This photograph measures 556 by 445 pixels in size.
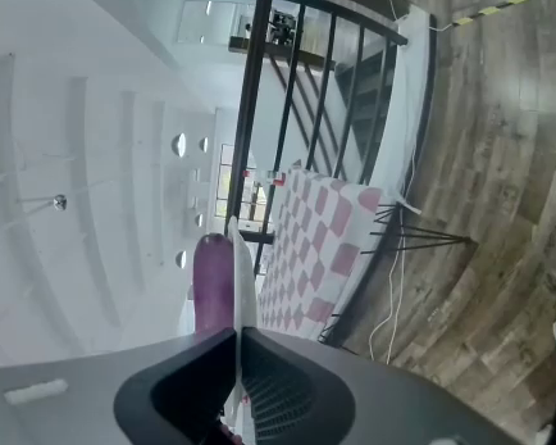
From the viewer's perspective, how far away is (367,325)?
1314 millimetres

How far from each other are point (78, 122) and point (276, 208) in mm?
3615

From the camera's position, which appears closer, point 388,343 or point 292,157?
point 388,343

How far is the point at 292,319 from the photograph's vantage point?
70.1 cm

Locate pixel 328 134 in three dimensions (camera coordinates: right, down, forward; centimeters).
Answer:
(69.5, -117.7, 252.2)

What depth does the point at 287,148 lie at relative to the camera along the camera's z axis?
99.36 inches

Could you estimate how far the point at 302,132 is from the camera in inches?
97.17

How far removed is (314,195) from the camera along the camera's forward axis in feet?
2.260

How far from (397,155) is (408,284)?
31.18 inches

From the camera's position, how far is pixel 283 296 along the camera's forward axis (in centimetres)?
85.1

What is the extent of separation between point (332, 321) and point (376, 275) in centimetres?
58.0

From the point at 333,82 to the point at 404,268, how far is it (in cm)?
239.2

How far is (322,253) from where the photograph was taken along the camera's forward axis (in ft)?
1.902

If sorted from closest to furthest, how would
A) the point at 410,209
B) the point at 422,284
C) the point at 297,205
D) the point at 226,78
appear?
the point at 297,205
the point at 422,284
the point at 410,209
the point at 226,78

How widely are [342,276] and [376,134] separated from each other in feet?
3.491

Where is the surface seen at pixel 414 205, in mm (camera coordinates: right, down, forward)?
(855, -113, 1130)

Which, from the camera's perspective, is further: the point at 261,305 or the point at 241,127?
the point at 261,305

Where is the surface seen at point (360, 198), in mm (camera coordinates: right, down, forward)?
(194, -58, 452)

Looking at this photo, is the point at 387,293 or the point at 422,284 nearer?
the point at 422,284

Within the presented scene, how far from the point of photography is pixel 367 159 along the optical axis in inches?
48.44

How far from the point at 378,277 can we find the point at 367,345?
512 millimetres

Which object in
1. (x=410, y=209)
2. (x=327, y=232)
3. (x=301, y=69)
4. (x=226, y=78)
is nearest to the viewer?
(x=327, y=232)

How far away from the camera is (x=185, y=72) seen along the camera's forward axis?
9.659ft
